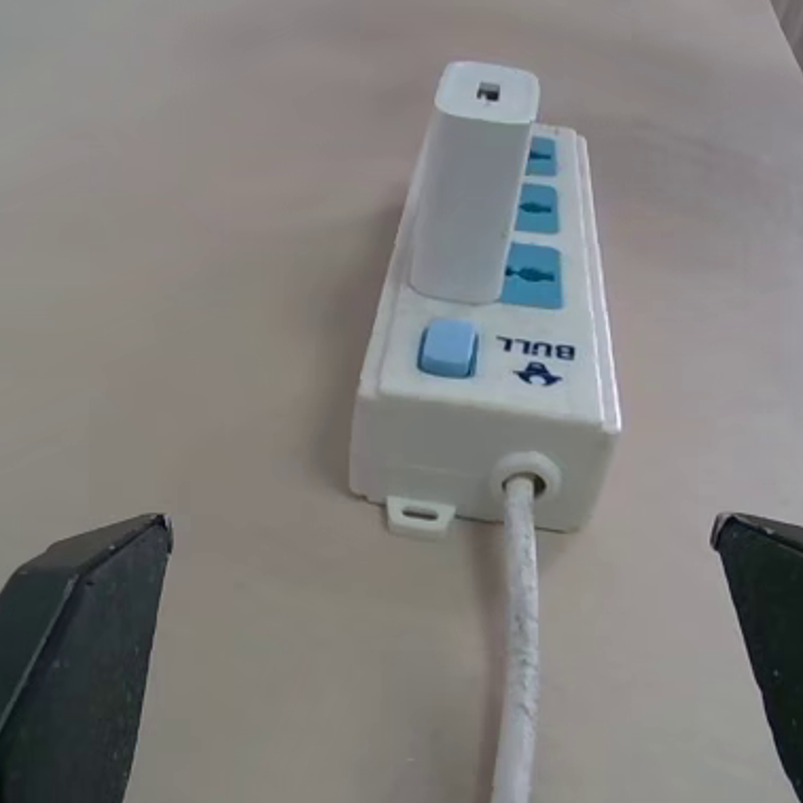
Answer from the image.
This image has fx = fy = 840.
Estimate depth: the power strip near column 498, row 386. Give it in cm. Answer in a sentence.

The power strip near column 498, row 386 sits 17.8 cm from the camera.

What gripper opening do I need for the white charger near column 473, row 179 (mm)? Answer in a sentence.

To grasp the white charger near column 473, row 179, the gripper must open about 23 mm.

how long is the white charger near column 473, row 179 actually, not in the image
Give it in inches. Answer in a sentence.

The object referred to as the white charger near column 473, row 179 is roughly 2.1 in long.

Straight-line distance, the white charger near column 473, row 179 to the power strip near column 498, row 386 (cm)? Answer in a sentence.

As the crow flies, the white charger near column 473, row 179 to the power strip near column 498, row 386 is 4.4 cm.

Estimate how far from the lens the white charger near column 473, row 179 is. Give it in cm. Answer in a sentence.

In this image, the depth of the white charger near column 473, row 179 is roughly 17.5 cm.

